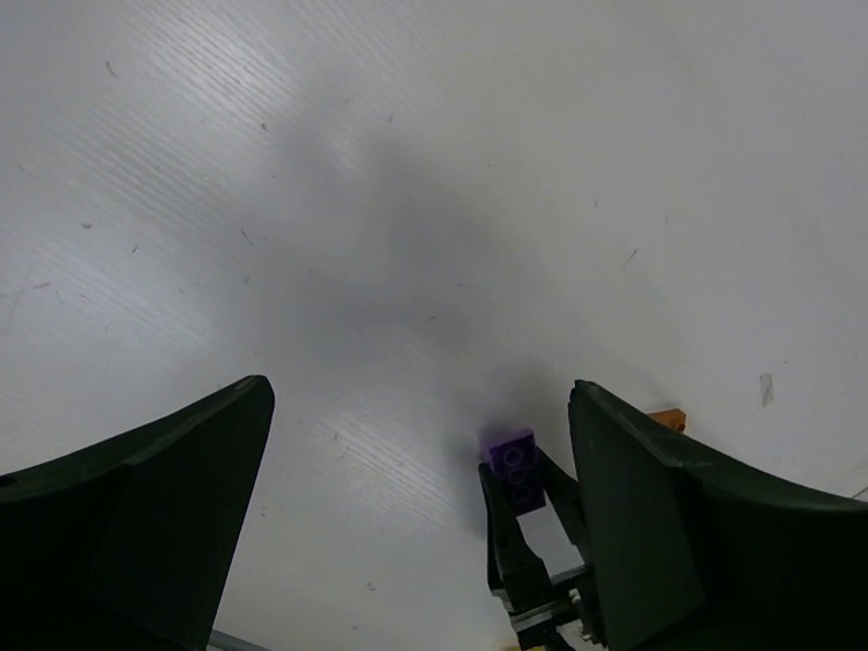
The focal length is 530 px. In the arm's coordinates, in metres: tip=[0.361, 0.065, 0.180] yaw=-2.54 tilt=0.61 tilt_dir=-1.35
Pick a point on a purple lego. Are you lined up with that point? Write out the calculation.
Purple lego: pixel (510, 455)
Going straight down, the gripper lands at: (350, 267)
Gap right in the picture ~ 0.095 m
Gap up in the picture ~ -0.122 m
Picture right, in the arm's axes = (cos(yaw), sin(yaw)) = (cos(-2.54), sin(-2.54)) = (-0.824, -0.566)
Picture up, in the arm's axes = (-sin(yaw), cos(yaw)) = (0.566, -0.824)
Move = gap right * picture right + gap up * picture up = 0.095 * (-0.824, -0.566) + (-0.122) * (0.566, -0.824) = (-0.147, 0.047) m
Target = tip + move = (0.361, 0.065) + (-0.147, 0.047) = (0.214, 0.112) m
Length of the move = sqrt((-0.147)**2 + 0.047**2) = 0.154 m
Lined up (within 0.02 m)? 0.154 >= 0.02, so no
